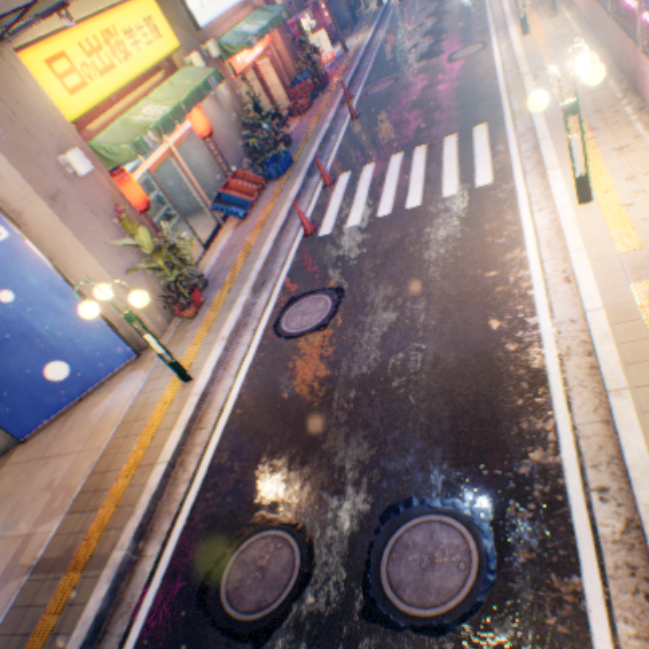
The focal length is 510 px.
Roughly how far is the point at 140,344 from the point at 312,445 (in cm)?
553

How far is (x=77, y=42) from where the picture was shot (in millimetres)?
11340

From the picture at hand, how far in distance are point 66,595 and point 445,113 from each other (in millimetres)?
13875

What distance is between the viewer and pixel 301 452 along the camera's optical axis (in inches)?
282

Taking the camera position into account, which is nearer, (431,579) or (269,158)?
(431,579)

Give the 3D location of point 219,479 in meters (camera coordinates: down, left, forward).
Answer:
(2.25, 1.48, 7.52)

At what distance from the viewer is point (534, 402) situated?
5.96 m

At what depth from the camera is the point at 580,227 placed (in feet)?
25.2

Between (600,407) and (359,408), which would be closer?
(600,407)

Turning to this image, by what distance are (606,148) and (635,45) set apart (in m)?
1.90

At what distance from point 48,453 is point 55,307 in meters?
2.67

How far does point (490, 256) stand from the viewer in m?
8.54

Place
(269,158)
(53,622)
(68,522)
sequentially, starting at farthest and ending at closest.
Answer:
1. (269,158)
2. (68,522)
3. (53,622)

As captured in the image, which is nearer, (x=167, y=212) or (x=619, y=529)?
(x=619, y=529)

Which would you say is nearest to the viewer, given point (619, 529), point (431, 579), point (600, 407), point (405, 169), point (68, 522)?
point (619, 529)

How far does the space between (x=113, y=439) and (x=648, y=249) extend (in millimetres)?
8939

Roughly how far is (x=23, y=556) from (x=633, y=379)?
870 cm

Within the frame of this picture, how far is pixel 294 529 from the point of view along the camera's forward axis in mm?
6237

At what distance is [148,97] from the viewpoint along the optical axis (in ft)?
42.1

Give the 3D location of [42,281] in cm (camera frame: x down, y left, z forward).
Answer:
(-73, 495, 972)

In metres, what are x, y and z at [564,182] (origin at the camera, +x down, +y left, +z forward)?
(-2.50, -4.26, 8.80)

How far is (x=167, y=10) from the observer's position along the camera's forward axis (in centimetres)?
1480

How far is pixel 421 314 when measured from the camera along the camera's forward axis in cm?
822
